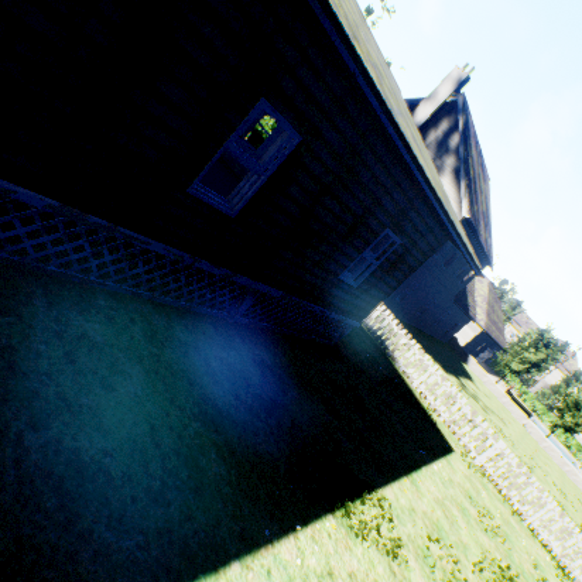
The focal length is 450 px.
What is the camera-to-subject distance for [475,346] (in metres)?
52.7

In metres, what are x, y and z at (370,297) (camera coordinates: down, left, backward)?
(0.23, -2.23, -12.49)

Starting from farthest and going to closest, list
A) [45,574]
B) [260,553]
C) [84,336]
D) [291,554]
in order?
[84,336] > [291,554] > [260,553] > [45,574]

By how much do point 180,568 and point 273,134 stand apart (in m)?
62.7

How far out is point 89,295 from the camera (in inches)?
257

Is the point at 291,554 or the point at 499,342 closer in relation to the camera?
the point at 291,554

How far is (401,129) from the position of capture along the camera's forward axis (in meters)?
6.05

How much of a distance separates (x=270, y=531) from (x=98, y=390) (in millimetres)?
2702

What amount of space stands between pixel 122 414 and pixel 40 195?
2640 mm

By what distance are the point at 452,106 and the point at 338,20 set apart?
2477 centimetres

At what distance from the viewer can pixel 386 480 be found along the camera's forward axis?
355 inches

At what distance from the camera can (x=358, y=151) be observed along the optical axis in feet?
25.8

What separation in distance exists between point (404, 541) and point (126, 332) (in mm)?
5956

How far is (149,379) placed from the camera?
6023 millimetres

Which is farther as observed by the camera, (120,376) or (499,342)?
(499,342)

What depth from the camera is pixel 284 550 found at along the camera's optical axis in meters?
5.31

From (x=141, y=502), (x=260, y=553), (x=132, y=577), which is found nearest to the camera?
(x=132, y=577)

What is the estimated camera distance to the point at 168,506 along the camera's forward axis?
15.1 feet

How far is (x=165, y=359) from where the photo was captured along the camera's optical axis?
6.67 metres

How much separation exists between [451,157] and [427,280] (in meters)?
7.23

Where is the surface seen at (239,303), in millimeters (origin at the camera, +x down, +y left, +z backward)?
(287, 1033, -9285)

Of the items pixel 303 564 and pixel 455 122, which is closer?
pixel 303 564

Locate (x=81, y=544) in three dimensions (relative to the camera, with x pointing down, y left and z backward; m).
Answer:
(2.14, 1.75, -3.66)
